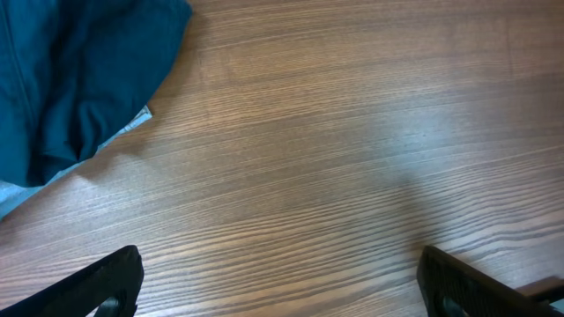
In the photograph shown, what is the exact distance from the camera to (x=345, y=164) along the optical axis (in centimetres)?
39.5

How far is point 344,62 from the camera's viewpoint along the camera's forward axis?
396mm

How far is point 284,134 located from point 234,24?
0.156m

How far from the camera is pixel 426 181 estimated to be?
0.419 meters

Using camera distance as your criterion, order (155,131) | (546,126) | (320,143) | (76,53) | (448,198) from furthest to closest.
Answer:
(546,126)
(448,198)
(320,143)
(155,131)
(76,53)

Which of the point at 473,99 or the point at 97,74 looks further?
the point at 473,99

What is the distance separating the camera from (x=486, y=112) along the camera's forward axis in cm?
44.0

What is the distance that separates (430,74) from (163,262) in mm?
450

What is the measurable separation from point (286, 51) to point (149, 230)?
0.940 feet

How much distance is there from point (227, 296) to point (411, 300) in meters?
0.262

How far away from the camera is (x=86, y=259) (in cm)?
33.1

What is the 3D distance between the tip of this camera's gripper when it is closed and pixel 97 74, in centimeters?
26.8

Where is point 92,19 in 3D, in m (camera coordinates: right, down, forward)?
(-0.172, -0.126, 0.256)

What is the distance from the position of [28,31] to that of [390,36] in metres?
0.407

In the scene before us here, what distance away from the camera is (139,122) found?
33.9 centimetres

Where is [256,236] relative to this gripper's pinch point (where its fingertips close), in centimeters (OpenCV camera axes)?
(-3.4, 6.6, 27.4)

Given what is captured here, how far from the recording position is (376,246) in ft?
1.318

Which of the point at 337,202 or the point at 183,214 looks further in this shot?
the point at 337,202

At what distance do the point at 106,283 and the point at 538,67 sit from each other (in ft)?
2.063

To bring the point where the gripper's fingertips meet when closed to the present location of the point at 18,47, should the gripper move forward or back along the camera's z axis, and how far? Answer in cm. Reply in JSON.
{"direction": "forward", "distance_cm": 11.5}

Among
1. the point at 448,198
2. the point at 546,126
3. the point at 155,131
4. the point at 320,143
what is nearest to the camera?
the point at 155,131

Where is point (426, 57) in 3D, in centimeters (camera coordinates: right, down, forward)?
(21.3, -15.1, 42.1)

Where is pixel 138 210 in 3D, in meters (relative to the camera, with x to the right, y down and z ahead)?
(-0.173, 0.061, 0.343)

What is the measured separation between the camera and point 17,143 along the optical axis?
22.9 cm

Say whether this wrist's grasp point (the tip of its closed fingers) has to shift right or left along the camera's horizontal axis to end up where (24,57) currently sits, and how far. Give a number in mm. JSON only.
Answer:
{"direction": "left", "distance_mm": 194}

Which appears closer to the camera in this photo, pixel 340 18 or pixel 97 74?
pixel 97 74

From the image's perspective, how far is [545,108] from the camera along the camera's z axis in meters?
0.463
